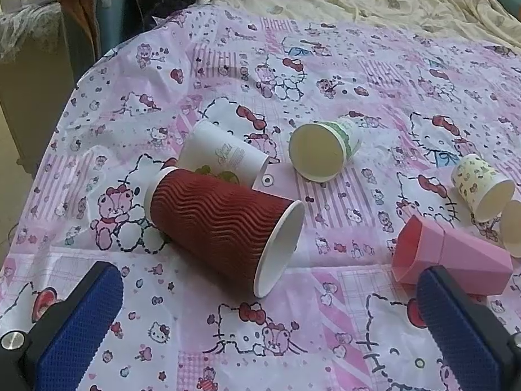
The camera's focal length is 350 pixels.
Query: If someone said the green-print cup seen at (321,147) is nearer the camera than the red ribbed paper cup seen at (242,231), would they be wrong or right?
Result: Wrong
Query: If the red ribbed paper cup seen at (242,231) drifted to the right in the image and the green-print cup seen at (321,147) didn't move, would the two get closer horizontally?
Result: Yes
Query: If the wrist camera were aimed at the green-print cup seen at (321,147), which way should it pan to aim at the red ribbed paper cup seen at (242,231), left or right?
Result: Left
